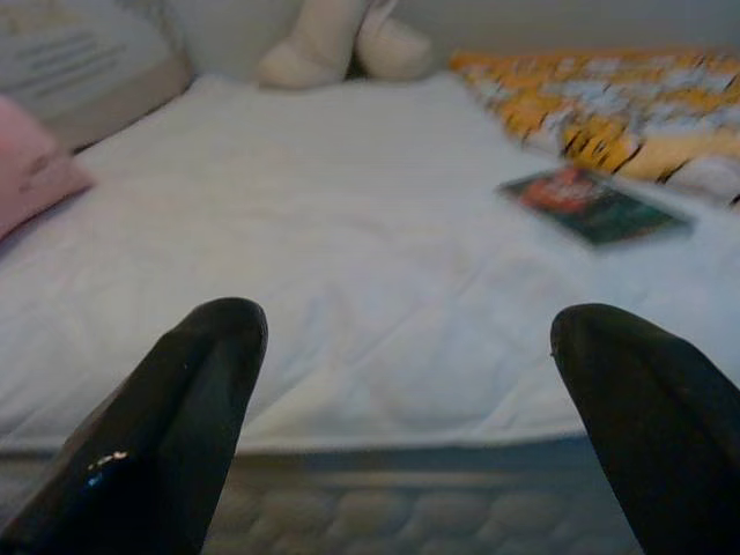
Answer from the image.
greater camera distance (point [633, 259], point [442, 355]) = point [633, 259]
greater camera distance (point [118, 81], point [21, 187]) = point [118, 81]
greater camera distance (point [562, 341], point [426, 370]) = point [426, 370]
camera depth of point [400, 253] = 504 millimetres
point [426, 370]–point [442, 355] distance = 20 millimetres
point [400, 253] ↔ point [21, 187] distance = 521 millimetres
